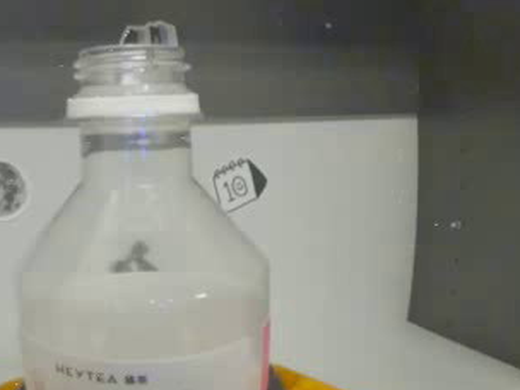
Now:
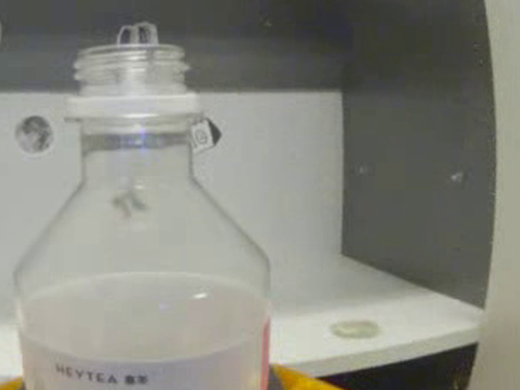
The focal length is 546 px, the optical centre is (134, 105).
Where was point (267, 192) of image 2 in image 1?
[321, 253]
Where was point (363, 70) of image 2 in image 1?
[447, 88]
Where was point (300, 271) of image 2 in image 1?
[352, 346]
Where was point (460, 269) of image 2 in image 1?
out of view
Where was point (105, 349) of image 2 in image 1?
moved
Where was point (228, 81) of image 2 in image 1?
[267, 104]
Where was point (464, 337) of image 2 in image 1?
out of view
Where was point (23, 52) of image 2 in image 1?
out of view
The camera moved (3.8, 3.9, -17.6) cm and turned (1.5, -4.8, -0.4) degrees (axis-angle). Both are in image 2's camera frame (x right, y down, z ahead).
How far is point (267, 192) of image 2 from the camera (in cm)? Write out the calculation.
Match in image 1: (321, 253)
Lens distortion: too large to triangulate
Estimated depth ≈ 55.5 cm
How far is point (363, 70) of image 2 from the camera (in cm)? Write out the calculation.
Match in image 1: (447, 88)
Lens distortion: too large to triangulate
Estimated depth ≈ 52.3 cm
